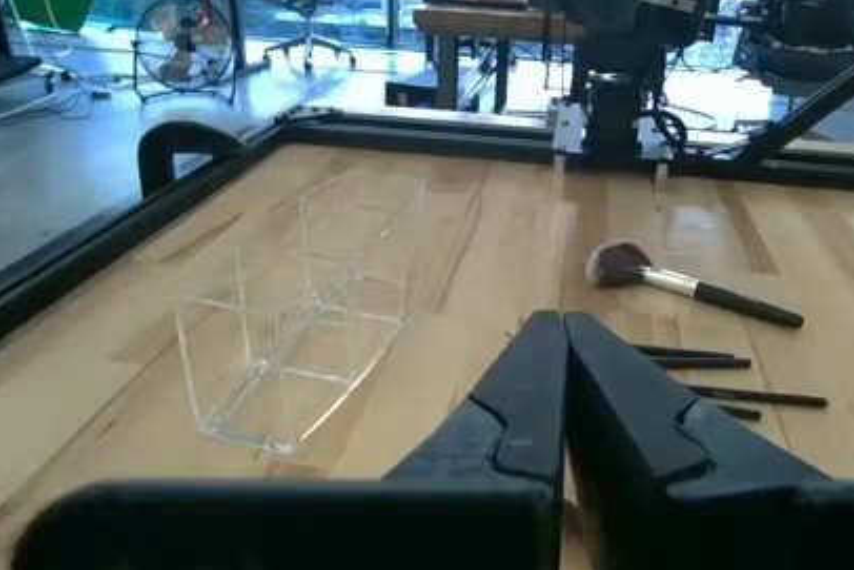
to reach the brush located at (621, 266) do the jaws go right? -> yep
How far forward, along the gripper's axis, is the brush located at (621, 266) from the tips of the jaws (inches)? No need to be exact. Digits only. -> 14
